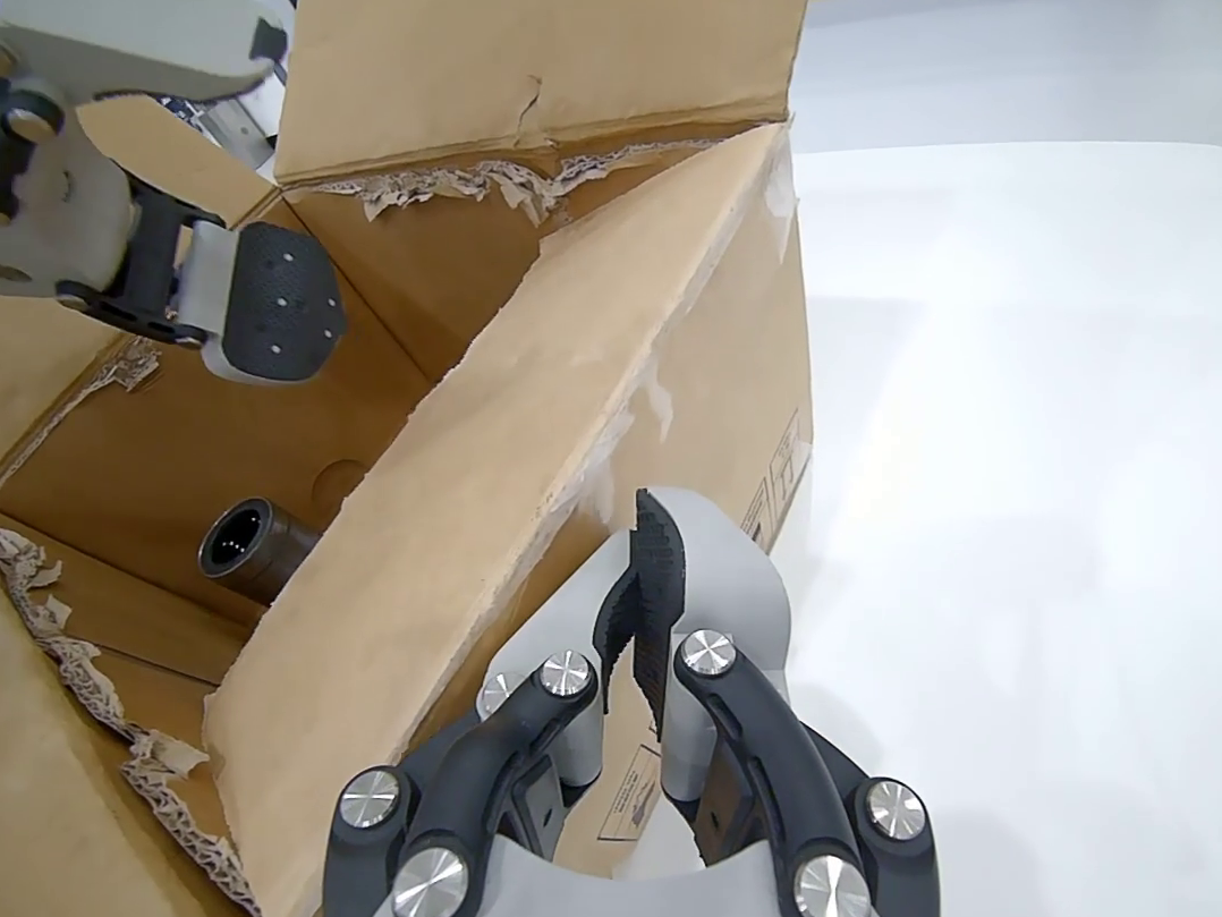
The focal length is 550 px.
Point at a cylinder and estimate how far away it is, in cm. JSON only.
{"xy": [239, 544], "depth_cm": 29.3}
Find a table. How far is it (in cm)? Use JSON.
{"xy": [1035, 389], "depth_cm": 25.9}
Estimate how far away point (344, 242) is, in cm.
30.7
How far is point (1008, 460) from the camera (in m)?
0.246
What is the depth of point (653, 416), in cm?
13.9
